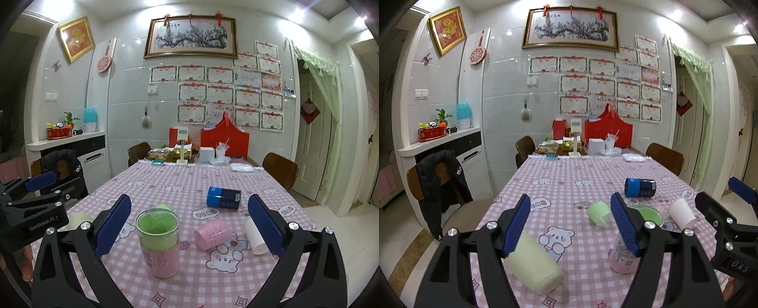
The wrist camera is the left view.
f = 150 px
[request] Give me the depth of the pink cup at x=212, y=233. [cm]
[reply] Approximately 27.8 cm.
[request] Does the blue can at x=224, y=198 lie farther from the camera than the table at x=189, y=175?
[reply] No.
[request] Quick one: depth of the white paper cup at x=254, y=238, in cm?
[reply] It's 26.1 cm away.
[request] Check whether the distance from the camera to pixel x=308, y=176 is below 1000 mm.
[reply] No.
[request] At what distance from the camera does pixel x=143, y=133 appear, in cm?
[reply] 144.5 cm from the camera.
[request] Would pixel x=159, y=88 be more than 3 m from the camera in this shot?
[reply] No.
